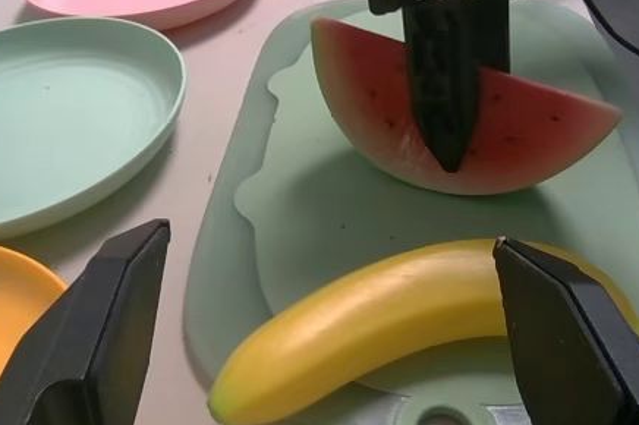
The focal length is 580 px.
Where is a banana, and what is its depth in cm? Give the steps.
Position in the image: (428, 296)
Edges: (335, 282), (369, 371)
Size in pixels = sqrt((369 - 335)^2 + (371 - 282)^2) = 95 px
Physical size: about 3.2 cm
Depth = focal length * physical size / size in pixels = 580 * 3.2 / 95 = 19.5 cm
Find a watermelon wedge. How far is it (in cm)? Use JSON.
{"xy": [537, 129], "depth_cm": 23.4}
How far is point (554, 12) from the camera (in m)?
0.38
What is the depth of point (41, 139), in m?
0.33
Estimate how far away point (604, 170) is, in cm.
27.5
